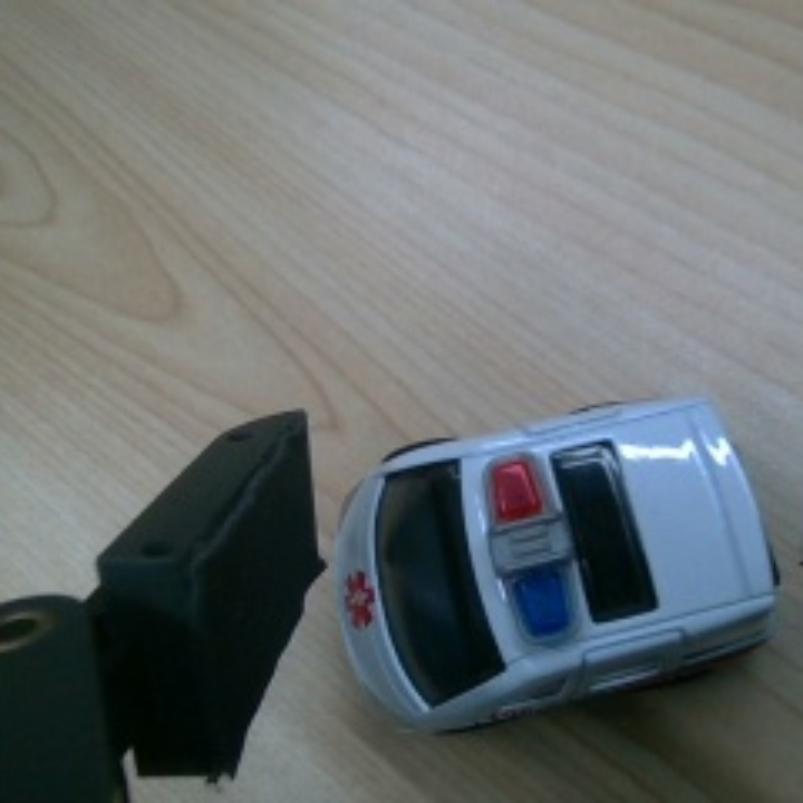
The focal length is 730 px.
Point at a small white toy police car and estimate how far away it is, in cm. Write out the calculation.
Position in the image: (557, 577)
Edges: (341, 611), (754, 510)
Span in pixels = √((754 - 341)² + (611 - 510)²) = 425 px
Physical span ≈ 5.6 cm
Distance from the camera = focal length · physical span / span in pixels = 730 · 5.6 / 425 = 9.6 cm
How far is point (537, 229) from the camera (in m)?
0.145
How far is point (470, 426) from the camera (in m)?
0.134
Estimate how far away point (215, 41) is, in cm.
16.1
